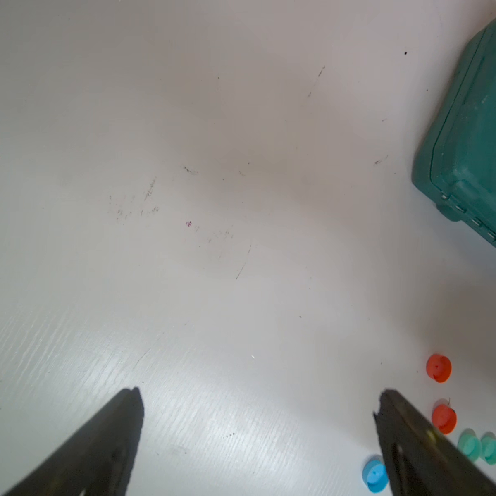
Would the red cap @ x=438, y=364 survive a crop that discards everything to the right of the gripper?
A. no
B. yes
A
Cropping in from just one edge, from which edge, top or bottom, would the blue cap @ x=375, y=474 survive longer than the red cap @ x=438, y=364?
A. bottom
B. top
B
